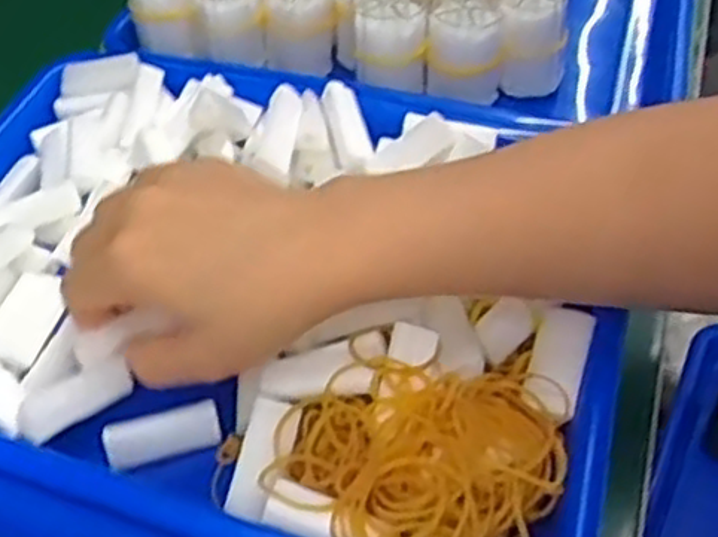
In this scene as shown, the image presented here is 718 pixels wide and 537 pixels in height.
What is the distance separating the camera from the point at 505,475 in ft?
1.13

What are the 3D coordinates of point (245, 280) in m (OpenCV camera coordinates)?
(-0.041, 0.004, 0.336)

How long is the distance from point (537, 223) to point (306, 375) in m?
0.11

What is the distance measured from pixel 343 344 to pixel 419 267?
6.2cm

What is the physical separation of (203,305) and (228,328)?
0.01 m

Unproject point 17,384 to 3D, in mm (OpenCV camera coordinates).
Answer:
(-141, 48, 382)

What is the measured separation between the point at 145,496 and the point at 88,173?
179mm

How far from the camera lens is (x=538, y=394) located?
0.38 m

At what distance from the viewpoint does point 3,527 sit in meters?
0.35

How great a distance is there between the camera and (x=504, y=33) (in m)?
0.49

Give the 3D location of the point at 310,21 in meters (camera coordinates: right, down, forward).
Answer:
(-0.027, -0.139, 0.514)

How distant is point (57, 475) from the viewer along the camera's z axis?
352 mm

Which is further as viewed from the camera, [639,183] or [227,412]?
[227,412]

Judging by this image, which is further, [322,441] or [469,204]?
[322,441]

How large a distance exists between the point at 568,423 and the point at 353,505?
0.300 feet

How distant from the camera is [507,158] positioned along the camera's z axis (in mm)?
345

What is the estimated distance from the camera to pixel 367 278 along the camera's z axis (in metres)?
0.34

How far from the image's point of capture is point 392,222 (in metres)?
0.33

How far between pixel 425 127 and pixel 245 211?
5.65 inches

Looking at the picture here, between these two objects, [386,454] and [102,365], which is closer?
[386,454]

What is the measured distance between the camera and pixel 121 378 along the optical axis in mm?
382
